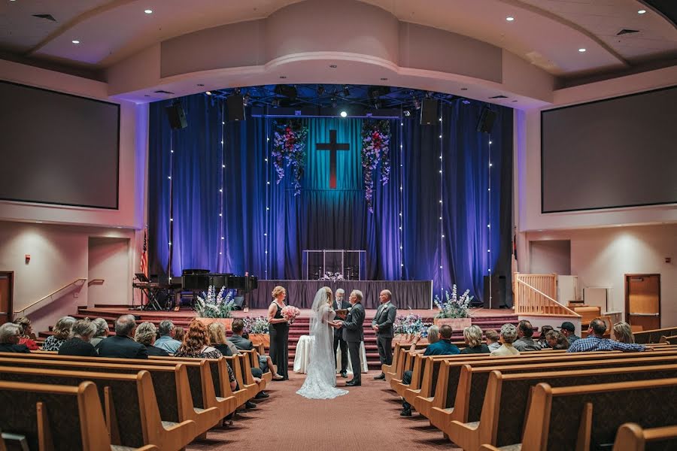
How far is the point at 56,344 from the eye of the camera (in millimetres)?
6250

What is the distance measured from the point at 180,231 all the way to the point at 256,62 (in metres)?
5.22

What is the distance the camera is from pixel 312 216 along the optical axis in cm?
1873

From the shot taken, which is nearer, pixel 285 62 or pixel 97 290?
pixel 285 62

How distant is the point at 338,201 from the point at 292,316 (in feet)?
32.2

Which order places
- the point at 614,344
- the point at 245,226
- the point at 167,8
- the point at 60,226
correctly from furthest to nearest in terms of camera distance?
the point at 245,226 → the point at 60,226 → the point at 167,8 → the point at 614,344

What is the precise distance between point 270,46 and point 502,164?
7.03 meters

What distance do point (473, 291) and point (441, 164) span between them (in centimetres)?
351

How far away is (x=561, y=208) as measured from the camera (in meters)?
15.1

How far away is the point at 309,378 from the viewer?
8453 mm

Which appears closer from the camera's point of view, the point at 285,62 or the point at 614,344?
the point at 614,344

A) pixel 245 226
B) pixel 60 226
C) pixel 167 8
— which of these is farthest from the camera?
pixel 245 226

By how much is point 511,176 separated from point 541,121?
1.87 m

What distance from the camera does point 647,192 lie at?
13680mm

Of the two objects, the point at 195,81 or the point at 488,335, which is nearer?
the point at 488,335

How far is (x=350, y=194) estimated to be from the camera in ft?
61.7

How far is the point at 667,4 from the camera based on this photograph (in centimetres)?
1002

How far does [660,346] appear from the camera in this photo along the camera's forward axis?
650cm

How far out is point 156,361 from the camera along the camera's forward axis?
15.3 feet

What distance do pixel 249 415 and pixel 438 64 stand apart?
9318 mm

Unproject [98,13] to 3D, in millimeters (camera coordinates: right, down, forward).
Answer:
(-4469, -3952, 12312)

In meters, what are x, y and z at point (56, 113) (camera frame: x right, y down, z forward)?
(-6.05, -2.39, 14.17)

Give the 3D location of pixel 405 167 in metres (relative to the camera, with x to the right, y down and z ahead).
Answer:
(1.87, -1.62, 18.44)
